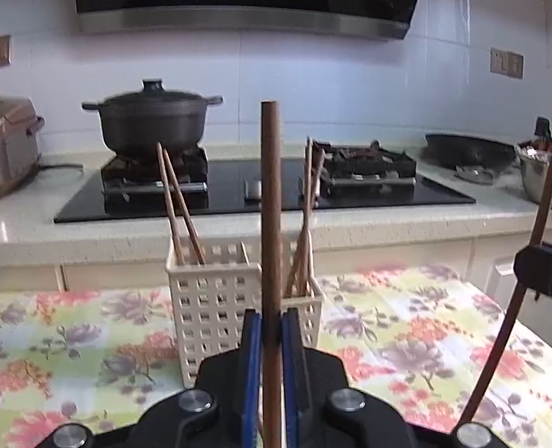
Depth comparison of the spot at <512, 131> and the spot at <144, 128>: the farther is the spot at <512, 131>.
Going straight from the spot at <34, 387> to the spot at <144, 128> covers 508 mm.
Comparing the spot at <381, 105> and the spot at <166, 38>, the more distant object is the spot at <381, 105>.
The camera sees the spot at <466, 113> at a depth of 1264 mm.
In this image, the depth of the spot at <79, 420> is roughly 335 mm.
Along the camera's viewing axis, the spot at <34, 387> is 368 mm out.
